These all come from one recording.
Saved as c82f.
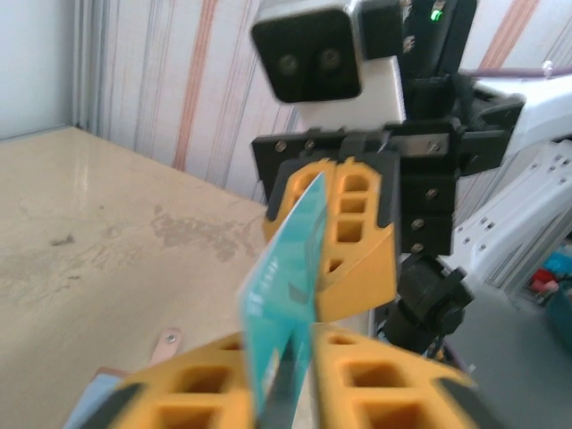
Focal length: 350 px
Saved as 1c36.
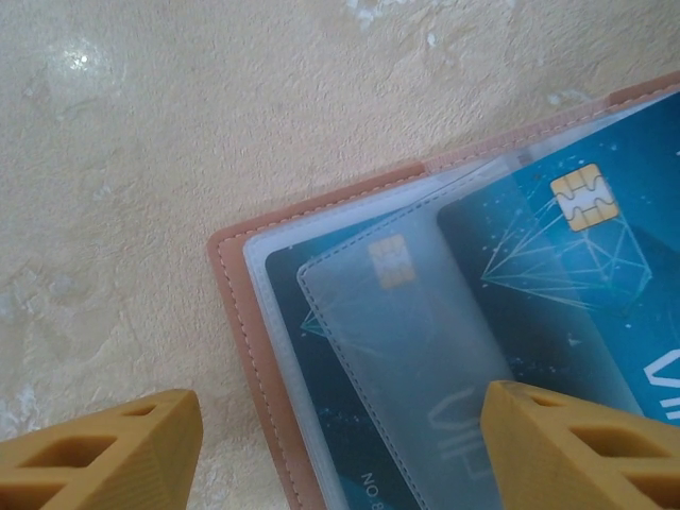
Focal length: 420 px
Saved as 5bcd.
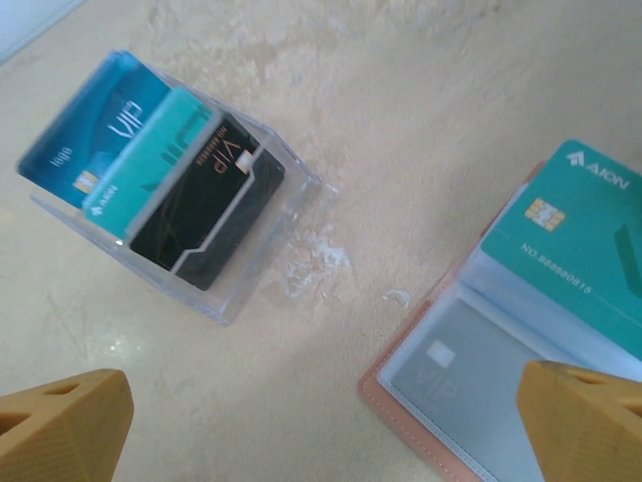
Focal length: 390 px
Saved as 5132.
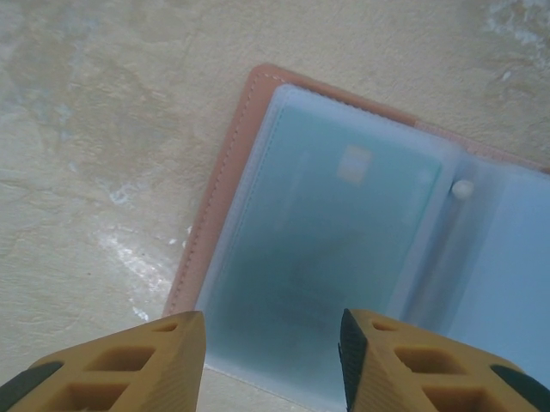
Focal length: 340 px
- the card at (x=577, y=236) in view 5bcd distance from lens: 5.0 in.
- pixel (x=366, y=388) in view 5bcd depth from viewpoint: 7.7 in.
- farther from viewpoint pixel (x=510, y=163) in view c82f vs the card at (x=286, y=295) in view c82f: Pixel (x=510, y=163) in view c82f.
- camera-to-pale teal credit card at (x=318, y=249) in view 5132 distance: 4.2 in.
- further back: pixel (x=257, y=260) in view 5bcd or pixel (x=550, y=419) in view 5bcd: Pixel (x=257, y=260) in view 5bcd.
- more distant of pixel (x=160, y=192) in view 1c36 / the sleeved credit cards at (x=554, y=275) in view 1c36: Pixel (x=160, y=192) in view 1c36.
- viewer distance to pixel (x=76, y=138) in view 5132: 5.0 in.
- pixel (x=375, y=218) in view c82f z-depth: 5.0 in.
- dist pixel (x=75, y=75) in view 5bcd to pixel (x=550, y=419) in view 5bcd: 17.1 in.
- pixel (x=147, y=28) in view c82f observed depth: 28.3 in.
